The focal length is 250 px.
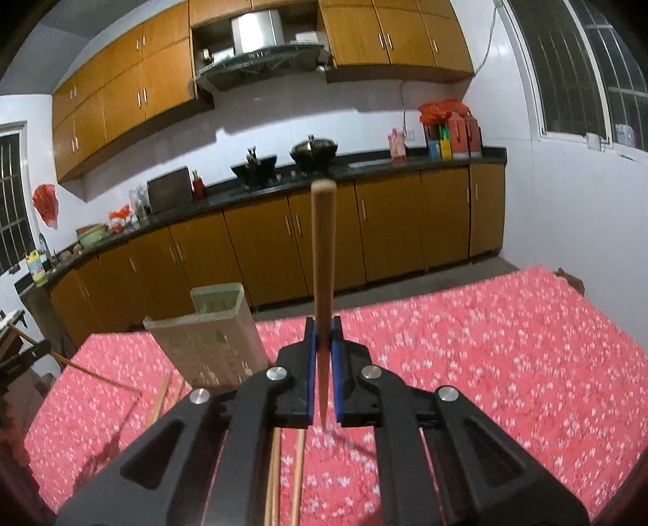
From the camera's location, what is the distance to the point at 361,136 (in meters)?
1.725

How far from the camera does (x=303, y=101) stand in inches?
62.28

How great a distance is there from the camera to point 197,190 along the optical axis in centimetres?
168.9

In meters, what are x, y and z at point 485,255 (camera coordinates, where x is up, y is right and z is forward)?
(0.071, 1.318, 1.701)

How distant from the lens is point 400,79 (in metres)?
1.542

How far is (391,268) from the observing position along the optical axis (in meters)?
1.565

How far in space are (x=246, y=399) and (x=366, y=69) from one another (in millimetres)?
1890

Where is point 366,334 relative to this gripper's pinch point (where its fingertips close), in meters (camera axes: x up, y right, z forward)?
(-0.076, 0.069, 0.256)

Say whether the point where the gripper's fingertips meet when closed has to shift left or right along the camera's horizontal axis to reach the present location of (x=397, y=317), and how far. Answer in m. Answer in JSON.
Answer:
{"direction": "right", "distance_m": 0.128}

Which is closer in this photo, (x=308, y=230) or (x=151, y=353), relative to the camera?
(x=151, y=353)

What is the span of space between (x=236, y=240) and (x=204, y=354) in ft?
3.917

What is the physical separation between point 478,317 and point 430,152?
1.719 m

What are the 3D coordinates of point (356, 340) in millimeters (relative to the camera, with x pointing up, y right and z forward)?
(-121, 52, 374)

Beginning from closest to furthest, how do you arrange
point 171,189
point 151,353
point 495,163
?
point 151,353 → point 495,163 → point 171,189

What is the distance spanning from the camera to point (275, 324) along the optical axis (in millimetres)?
441

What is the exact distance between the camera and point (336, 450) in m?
0.214

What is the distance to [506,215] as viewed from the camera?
58.09 inches

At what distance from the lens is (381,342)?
1.183 feet

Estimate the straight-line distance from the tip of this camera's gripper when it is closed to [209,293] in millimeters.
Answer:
219

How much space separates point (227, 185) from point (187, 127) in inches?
24.28

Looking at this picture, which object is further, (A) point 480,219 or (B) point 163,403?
(A) point 480,219

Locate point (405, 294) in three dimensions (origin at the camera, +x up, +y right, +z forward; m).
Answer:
(-0.193, 0.519, 1.491)

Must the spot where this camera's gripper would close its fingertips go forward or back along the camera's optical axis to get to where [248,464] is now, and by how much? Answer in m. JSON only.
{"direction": "back", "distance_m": 0.090}

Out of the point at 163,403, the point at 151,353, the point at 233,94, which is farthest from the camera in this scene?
the point at 233,94

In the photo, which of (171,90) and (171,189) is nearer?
(171,90)

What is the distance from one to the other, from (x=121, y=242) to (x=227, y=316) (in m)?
1.644

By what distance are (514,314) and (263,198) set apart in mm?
1258
